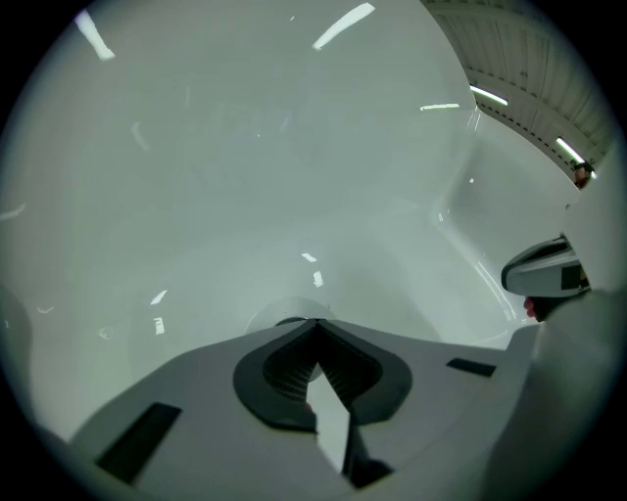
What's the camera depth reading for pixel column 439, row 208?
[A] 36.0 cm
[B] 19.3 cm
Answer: [A]
